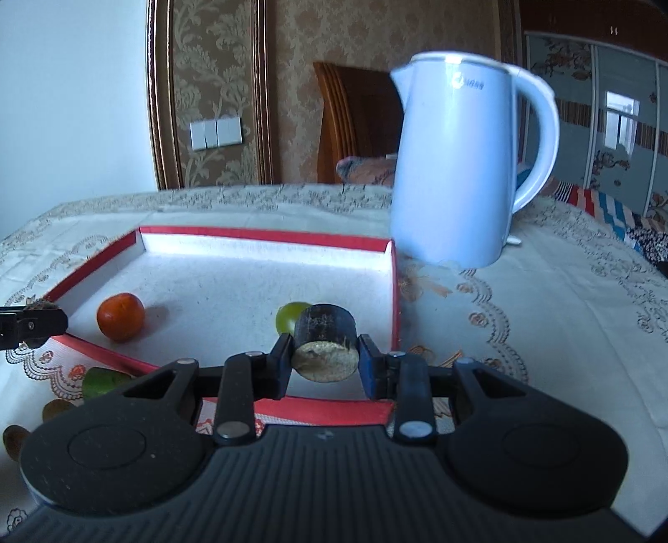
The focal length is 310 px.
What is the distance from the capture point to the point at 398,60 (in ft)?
4.251

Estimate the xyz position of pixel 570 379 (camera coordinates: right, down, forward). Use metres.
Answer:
(0.188, 0.088, 0.170)

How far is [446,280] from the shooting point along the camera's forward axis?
299 mm

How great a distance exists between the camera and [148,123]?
2.538 feet

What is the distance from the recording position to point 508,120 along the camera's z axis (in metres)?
0.262

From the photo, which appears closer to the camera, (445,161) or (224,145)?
(445,161)

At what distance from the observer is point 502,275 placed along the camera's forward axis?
0.995ft

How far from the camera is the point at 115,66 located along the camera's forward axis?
2.122 ft

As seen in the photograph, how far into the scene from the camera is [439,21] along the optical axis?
135.5 cm

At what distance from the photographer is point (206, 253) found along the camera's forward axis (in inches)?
13.51

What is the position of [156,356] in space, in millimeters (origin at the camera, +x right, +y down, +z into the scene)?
(-128, 71, 207)

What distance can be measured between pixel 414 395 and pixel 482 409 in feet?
0.059

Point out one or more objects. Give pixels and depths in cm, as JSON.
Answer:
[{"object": "white kettle", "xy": [459, 167], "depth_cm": 28.7}]

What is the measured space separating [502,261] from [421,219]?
118 mm

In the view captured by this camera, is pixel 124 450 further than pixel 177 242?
No

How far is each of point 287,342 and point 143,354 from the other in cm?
15.6

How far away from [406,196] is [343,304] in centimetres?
15.3

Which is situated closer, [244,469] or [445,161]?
[244,469]
